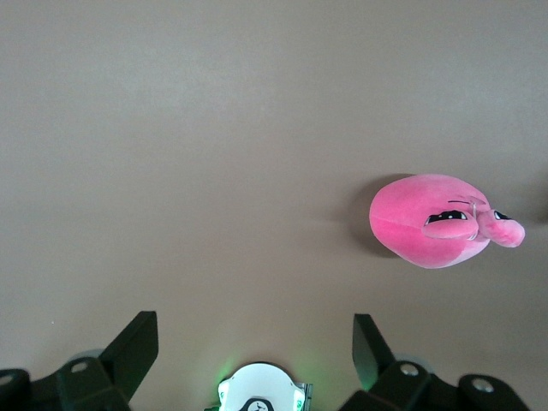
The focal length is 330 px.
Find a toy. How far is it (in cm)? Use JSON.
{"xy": [432, 218], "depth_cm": 43.4}
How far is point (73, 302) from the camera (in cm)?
68.1
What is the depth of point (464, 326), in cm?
63.1
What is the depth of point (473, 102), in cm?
53.8
